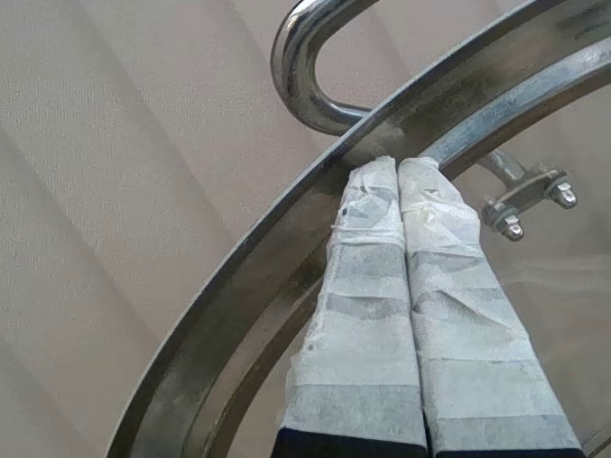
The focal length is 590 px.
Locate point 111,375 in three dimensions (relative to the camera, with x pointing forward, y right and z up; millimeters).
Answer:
(347, -110, -84)

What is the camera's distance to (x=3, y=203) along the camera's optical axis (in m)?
0.315

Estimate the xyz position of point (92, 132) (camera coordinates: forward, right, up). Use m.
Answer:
(0.314, -0.111, 0.051)

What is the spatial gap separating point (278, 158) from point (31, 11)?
14.3 cm

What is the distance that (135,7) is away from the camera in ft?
1.000

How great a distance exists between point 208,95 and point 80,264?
116 mm

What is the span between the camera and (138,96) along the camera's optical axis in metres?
0.314

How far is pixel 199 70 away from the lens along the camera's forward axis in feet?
1.035

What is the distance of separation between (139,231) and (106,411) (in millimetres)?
110

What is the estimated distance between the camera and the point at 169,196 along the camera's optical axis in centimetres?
32.8

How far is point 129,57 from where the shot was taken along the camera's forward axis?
1.014 ft

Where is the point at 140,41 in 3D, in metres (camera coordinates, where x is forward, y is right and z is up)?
(0.308, -0.085, 0.098)

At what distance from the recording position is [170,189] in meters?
0.327

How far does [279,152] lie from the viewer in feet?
1.089

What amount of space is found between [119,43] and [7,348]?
0.577 feet

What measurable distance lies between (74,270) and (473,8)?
0.884ft

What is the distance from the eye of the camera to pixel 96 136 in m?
0.315

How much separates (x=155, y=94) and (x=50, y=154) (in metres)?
0.062
